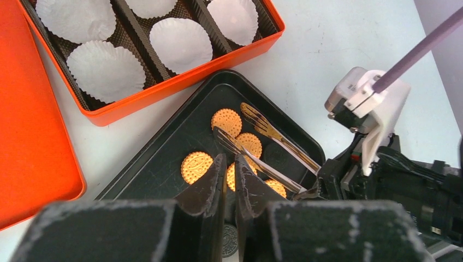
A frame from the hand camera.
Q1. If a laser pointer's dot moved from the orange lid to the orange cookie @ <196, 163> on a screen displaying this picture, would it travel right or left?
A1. Right.

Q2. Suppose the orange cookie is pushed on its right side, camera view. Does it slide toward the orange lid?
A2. Yes.

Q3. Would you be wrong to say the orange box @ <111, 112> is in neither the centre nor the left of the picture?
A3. Yes.

